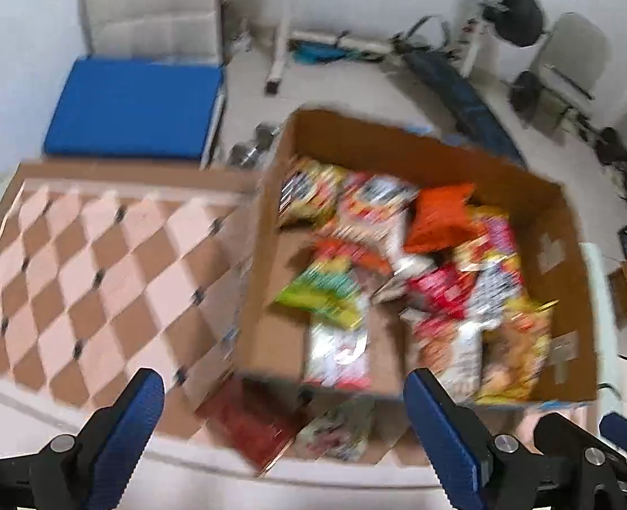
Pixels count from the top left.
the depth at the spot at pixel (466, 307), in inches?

12.7 inches

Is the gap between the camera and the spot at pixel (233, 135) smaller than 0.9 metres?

nope

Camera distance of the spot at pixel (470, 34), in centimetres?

143.9 centimetres

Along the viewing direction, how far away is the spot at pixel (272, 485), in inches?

10.3 inches

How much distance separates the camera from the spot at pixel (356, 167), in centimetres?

37.7 centimetres

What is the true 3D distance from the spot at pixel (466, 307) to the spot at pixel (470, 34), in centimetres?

179.3 centimetres

